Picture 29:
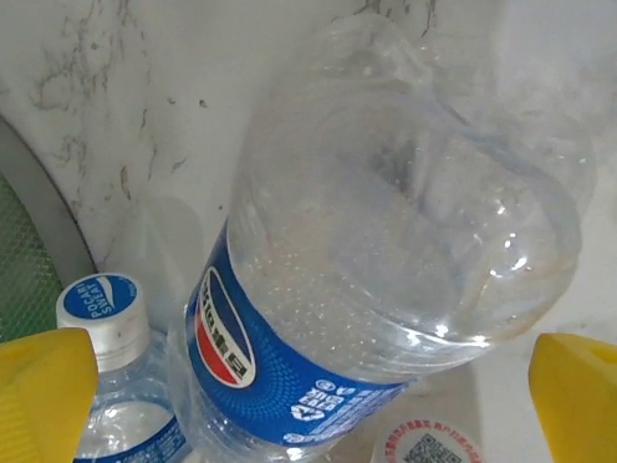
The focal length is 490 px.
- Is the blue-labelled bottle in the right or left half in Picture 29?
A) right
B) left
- B
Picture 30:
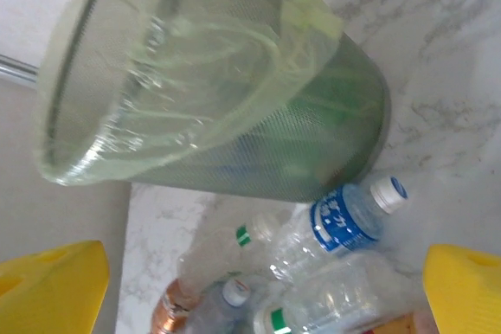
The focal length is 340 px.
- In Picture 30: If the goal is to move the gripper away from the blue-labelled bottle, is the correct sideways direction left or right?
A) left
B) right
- A
